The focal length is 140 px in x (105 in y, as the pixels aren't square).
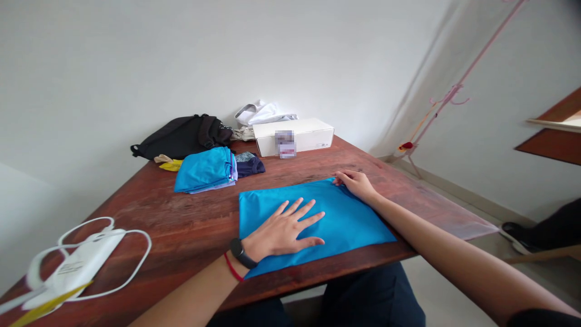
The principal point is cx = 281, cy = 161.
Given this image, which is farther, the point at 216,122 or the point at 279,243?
the point at 216,122

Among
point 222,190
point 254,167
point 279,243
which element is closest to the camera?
point 279,243

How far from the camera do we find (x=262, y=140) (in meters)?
0.575

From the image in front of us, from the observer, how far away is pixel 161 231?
36.3 cm

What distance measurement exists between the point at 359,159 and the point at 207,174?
0.577 meters

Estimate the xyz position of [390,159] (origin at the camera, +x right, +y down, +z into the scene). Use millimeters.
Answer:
(1196, -28, 1532)

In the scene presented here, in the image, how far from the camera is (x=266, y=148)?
0.591 meters

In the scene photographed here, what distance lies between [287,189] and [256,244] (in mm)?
209

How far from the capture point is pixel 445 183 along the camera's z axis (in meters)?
1.222

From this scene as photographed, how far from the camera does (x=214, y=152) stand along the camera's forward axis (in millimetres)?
572

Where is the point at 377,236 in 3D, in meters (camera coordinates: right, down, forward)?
(0.203, 0.211, 0.296)

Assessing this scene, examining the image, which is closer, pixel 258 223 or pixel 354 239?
pixel 354 239

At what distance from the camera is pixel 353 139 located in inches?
52.19

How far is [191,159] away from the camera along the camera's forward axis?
1.769 feet

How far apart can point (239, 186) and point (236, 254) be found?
269 mm

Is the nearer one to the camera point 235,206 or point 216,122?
point 235,206

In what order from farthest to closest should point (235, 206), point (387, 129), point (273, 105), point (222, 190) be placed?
point (387, 129)
point (273, 105)
point (222, 190)
point (235, 206)

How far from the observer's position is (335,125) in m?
1.207

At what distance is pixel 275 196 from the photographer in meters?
0.413

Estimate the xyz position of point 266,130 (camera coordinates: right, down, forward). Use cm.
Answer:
(-6.2, -17.8, 60.6)

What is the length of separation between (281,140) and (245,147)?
273mm

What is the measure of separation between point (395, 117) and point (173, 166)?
1.653 metres

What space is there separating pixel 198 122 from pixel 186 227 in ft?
2.406
